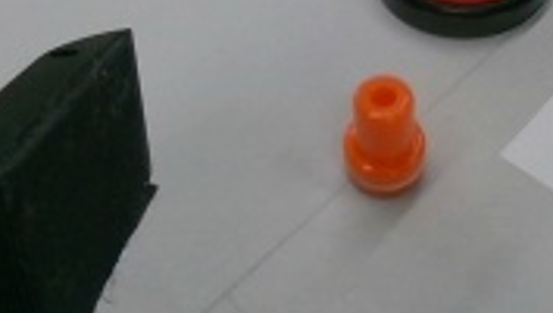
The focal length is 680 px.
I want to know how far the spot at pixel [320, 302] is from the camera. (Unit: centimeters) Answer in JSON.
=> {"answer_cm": 20.0}
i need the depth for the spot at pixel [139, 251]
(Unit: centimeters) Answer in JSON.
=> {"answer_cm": 21.7}
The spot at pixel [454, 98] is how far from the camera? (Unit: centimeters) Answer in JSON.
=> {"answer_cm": 23.1}
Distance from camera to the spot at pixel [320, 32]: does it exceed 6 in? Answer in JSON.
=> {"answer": true}
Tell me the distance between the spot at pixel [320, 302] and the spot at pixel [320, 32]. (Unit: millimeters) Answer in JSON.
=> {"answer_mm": 106}
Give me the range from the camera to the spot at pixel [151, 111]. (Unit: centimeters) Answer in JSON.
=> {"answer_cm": 24.7}
